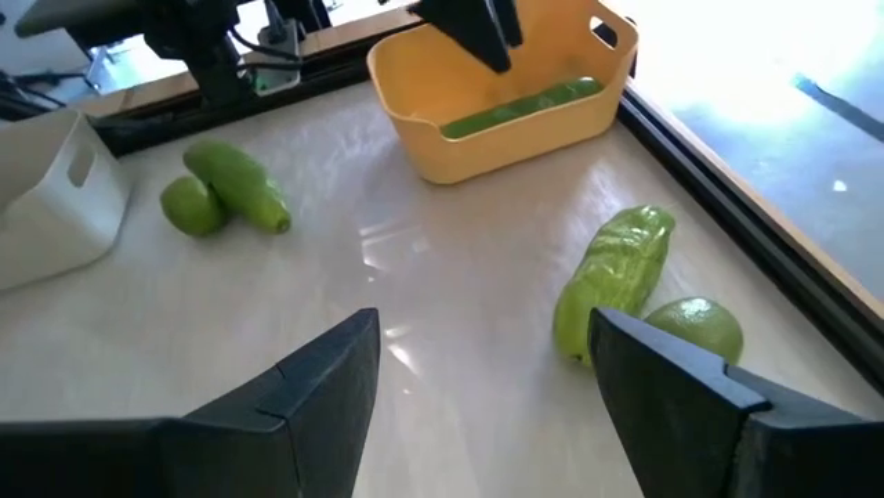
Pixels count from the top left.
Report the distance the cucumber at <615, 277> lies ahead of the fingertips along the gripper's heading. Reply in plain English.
About 13.7 centimetres along the axis.
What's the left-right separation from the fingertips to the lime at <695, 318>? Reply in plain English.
Something like 11.6 centimetres to the right.
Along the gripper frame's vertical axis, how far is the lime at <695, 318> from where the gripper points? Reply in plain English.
For the arm to point straight at the lime at <695, 318>, its up/down shift in the end effector's frame is 5.8 centimetres down.
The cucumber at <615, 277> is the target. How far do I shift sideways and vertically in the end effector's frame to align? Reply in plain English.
Move 8.3 centimetres to the right and 4.8 centimetres down.
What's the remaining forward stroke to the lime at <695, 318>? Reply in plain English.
10.7 centimetres in the pointing direction.
